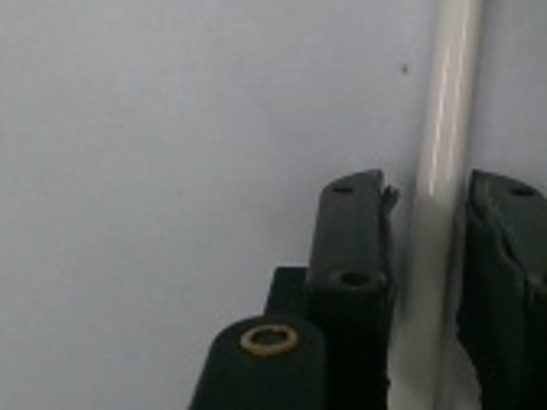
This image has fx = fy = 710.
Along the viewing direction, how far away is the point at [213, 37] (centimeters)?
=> 11.1
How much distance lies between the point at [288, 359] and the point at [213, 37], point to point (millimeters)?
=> 63
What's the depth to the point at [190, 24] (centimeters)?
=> 11.2
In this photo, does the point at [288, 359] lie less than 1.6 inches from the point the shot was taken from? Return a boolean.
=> false
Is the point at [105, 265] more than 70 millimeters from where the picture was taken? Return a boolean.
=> true
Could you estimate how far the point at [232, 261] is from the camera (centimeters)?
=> 11.4
